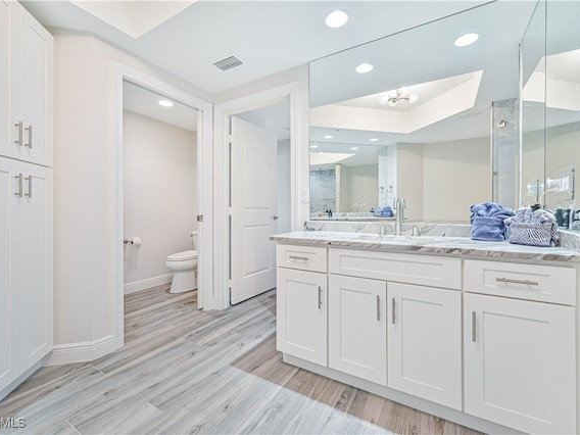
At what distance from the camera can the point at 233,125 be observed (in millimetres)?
2771

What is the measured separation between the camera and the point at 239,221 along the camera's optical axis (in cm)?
286

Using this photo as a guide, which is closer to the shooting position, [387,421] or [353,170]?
[387,421]

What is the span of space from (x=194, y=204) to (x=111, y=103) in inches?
91.6

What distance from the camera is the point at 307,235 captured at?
6.12ft

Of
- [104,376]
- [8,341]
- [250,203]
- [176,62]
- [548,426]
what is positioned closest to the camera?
[548,426]

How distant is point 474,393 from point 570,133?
1.26 meters

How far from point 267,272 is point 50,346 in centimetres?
212

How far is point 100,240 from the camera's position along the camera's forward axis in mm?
1803

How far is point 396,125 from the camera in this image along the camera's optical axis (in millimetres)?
1976

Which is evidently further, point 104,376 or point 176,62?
point 176,62

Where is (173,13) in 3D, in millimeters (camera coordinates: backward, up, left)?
(-1658, 1319, 760)

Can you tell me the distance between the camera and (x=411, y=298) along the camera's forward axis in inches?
52.6

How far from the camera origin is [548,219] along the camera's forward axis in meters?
1.21

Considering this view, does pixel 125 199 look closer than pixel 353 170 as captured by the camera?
No

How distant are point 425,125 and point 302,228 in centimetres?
119

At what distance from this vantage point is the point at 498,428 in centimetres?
119

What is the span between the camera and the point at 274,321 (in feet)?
8.08

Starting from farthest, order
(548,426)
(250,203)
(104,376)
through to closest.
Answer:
(250,203) > (104,376) > (548,426)

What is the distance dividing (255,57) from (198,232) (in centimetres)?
170

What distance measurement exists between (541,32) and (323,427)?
93.2 inches

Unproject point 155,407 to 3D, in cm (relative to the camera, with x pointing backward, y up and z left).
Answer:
(-133, -99, 70)

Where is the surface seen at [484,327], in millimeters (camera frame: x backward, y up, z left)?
(-1177, -484, -854)
